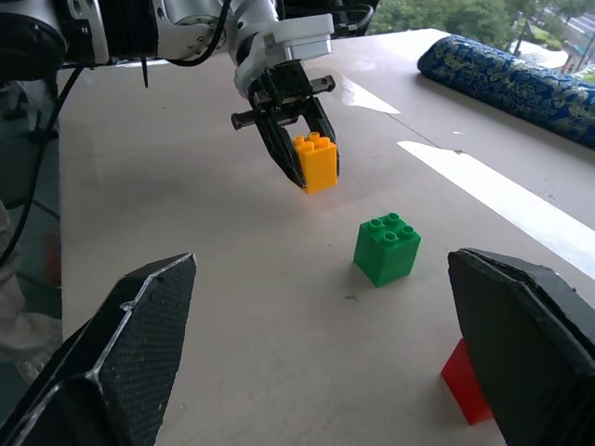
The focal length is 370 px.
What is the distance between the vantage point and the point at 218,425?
0.187 m

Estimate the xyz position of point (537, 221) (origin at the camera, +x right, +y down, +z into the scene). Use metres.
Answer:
(0.219, -0.002, 0.324)

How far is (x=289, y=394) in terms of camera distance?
0.659 ft

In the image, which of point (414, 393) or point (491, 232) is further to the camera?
point (491, 232)

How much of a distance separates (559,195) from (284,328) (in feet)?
1.016

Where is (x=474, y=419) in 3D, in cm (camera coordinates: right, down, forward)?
(9.3, 10.1, 18.7)

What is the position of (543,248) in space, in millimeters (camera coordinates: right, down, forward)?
(204, 21, 296)

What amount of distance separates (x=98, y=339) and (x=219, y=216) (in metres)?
0.255

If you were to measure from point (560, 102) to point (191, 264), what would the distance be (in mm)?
541

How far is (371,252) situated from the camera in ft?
0.844

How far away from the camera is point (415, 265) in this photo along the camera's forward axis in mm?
279

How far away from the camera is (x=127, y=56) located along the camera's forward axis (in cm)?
30.9

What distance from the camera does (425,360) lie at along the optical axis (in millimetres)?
218

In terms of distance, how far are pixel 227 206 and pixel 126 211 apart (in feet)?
0.283

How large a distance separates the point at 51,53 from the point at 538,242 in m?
0.408

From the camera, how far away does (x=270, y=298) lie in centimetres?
25.0

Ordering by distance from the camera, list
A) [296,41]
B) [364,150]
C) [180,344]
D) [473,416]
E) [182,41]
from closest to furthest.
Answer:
[180,344], [473,416], [296,41], [182,41], [364,150]

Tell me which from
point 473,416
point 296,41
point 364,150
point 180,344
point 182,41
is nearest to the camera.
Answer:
point 180,344

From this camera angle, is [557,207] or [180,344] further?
[557,207]

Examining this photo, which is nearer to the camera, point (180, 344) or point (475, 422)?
point (180, 344)

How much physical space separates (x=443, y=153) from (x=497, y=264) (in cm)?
36.7

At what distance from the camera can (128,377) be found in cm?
6.4

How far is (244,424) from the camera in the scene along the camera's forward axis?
0.188 meters
